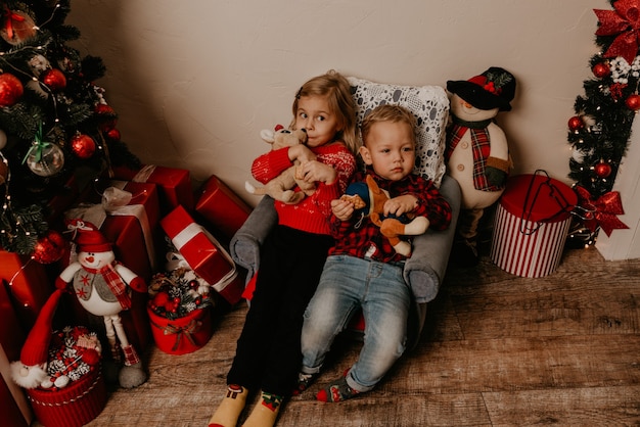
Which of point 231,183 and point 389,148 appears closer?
point 389,148

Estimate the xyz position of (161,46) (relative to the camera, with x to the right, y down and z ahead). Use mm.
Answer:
(-594, -625, 2219)

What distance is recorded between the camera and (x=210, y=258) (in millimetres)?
2102

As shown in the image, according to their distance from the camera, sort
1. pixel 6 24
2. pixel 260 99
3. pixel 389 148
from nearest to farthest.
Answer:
pixel 6 24
pixel 389 148
pixel 260 99

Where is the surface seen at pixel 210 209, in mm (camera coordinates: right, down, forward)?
(-436, -14, 2354)

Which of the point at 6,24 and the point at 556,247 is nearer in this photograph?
the point at 6,24

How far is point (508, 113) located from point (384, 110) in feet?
2.19

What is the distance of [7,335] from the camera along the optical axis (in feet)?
5.95

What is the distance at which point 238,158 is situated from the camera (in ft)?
8.12

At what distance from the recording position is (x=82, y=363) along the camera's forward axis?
185cm

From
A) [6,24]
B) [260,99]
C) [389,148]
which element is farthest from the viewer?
[260,99]

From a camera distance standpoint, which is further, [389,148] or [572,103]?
[572,103]

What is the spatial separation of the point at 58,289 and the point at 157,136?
79cm

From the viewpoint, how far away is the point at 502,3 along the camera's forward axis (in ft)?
7.06

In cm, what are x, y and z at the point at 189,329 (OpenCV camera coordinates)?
(-46, 41, 210)

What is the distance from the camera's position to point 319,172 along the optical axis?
1.94m

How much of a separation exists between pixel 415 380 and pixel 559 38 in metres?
1.38

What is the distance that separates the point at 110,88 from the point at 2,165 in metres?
0.80

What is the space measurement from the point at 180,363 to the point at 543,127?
171cm

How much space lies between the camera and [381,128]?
198cm

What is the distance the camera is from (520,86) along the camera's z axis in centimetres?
234

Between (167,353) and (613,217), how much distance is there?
1.85m

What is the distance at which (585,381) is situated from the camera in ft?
6.64
